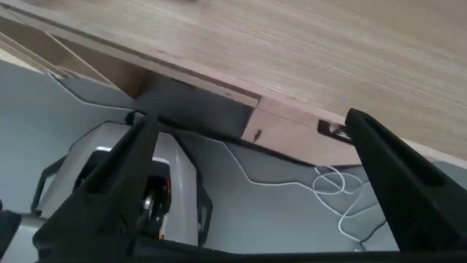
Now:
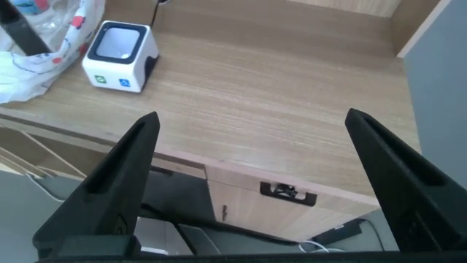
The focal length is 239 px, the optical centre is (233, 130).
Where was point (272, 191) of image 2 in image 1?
[331, 131]
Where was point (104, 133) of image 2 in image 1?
[154, 50]
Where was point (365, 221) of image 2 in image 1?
hidden
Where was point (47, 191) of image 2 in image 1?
[71, 93]
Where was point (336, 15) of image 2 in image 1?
out of view
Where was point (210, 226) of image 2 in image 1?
[232, 142]
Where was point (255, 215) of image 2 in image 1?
[288, 142]
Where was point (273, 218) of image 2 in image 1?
[306, 147]
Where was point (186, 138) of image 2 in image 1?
[252, 66]
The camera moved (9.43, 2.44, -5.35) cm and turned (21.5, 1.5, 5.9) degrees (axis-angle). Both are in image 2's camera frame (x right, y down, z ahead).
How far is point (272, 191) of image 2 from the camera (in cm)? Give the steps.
In image 1: (331, 131)
Lens distortion: small
With the camera's turn undone = (331, 131) rotated by (-21.5, -1.5, -5.9) degrees = (334, 214)
Disparity in x = 334 - 272 = 62 px
Pixels from centre = 334 - 233 = 101 px
Depth = (focal length * move right - pixels from centre * move ahead) / disparity = (239 * 9.43 - 101 * (-5.35)) / 62 = (2253.77 - (-540.35)) / 62 = 2794.12 / 62 = 45.1 cm
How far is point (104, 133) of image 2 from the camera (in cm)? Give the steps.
In image 1: (154, 50)
Lens distortion: small
With the camera's turn undone = (154, 50) rotated by (-21.5, -1.5, -5.9) degrees = (148, 151)
Disparity in x = 148 - 104 = 44 px
Pixels from centre = 148 - 233 = -85 px
Depth = (focal length * move right - pixels from centre * move ahead) / disparity = (239 * 9.43 - (-85) * (-5.35)) / 44 = (2253.77 - 454.75) / 44 = 1799.02 / 44 = 40.9 cm
